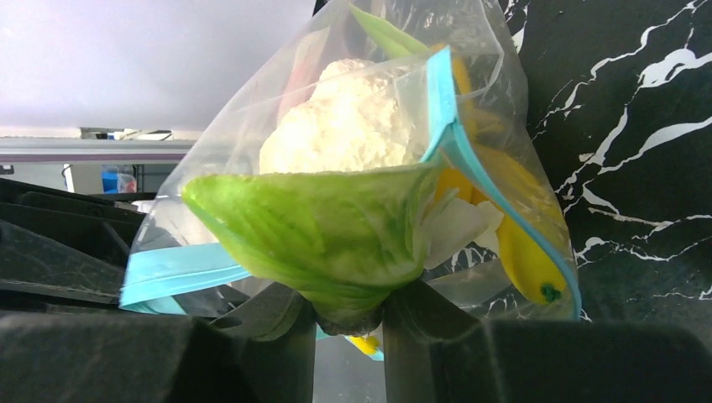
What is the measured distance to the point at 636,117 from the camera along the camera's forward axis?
0.550 ft

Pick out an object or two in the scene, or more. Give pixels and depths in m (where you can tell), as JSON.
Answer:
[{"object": "bag", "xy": [227, 168]}, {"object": "banana", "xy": [525, 252], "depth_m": 0.134}, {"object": "cauliflower", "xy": [343, 130]}]

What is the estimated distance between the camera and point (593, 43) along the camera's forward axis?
18.3 cm

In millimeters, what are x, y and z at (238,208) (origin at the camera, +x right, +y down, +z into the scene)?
(-25, 1, 78)

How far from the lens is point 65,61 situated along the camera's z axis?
48.4 cm

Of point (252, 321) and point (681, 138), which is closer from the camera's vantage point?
point (252, 321)

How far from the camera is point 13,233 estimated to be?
11.1cm

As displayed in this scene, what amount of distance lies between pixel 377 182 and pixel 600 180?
0.156 m

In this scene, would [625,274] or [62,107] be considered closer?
[625,274]

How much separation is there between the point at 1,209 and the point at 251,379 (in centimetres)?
13.2

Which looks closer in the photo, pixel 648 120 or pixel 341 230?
pixel 341 230

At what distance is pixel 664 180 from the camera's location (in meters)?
0.159

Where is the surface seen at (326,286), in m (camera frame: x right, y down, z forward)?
(-0.007, 0.020, 0.090)

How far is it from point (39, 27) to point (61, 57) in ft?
0.141

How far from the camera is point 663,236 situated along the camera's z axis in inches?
6.33

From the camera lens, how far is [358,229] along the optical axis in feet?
0.279

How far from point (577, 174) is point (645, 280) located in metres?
0.060

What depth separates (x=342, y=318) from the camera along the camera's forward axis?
0.102m
